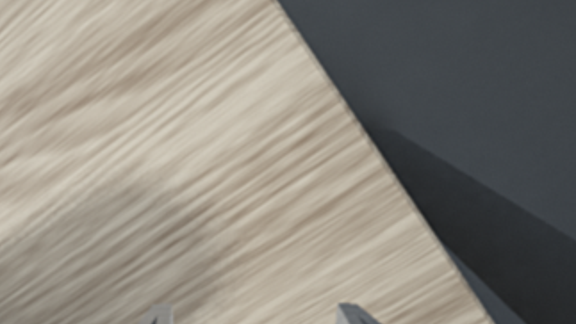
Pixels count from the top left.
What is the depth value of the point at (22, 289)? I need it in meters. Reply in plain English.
From the viewpoint of this photo, the point at (22, 289) is 0.188 m away.
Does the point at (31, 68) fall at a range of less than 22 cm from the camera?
yep
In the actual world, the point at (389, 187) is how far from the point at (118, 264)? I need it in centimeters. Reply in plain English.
From the point at (389, 187) to the point at (118, 264) it is 12.1 cm.
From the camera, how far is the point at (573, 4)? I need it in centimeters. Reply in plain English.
The point at (573, 4) lies at roughly 89.8 cm from the camera.
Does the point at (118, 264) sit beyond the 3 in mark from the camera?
yep
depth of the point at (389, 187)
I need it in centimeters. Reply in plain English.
Measured from the camera, the point at (389, 187) is 20.0 cm away.
